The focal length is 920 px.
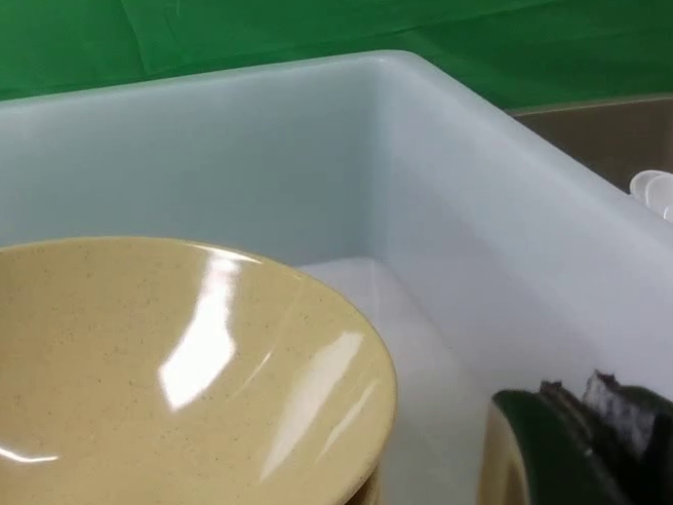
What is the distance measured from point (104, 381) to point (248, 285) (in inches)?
3.07

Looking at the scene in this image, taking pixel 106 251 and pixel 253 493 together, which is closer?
pixel 253 493

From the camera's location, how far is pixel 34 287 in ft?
1.34

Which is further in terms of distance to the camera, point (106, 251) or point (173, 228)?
point (173, 228)

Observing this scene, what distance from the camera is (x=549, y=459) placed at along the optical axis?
0.294ft

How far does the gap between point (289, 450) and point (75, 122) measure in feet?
1.04

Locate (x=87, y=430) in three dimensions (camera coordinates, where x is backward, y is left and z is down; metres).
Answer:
(-0.397, 0.108, 0.078)

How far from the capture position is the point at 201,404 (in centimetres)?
39.5

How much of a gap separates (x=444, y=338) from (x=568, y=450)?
0.51 meters

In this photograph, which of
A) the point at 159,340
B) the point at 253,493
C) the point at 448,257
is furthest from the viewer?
the point at 448,257

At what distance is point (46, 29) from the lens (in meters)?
0.60

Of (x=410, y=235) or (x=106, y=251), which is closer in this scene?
(x=106, y=251)

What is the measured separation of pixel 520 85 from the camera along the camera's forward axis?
703mm

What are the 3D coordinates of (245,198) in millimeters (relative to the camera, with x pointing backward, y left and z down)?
(-646, 63, -38)

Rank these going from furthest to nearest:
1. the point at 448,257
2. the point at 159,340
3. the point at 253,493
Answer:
the point at 448,257
the point at 159,340
the point at 253,493

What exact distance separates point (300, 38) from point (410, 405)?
0.27m

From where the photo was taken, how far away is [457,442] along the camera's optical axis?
0.52 metres

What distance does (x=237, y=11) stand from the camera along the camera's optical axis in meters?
0.63

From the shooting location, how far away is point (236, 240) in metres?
0.66

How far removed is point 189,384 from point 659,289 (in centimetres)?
19.6

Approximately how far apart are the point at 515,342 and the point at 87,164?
0.29 m

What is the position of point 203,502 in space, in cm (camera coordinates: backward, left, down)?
(-36.4, 5.2, 9.8)

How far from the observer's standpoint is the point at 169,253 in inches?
16.68
